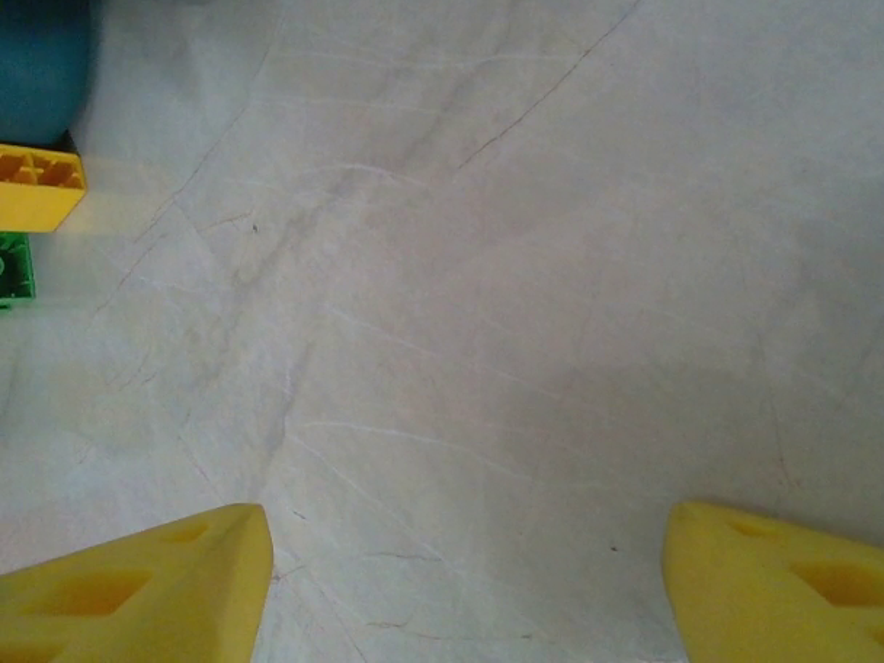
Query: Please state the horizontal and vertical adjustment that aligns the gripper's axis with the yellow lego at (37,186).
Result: Left: 149 millimeters, up: 26 millimeters.
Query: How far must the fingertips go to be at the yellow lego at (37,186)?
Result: 198 millimeters.
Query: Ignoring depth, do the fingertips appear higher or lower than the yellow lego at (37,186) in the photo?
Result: Lower.
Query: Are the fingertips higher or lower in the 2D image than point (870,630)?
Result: Higher.
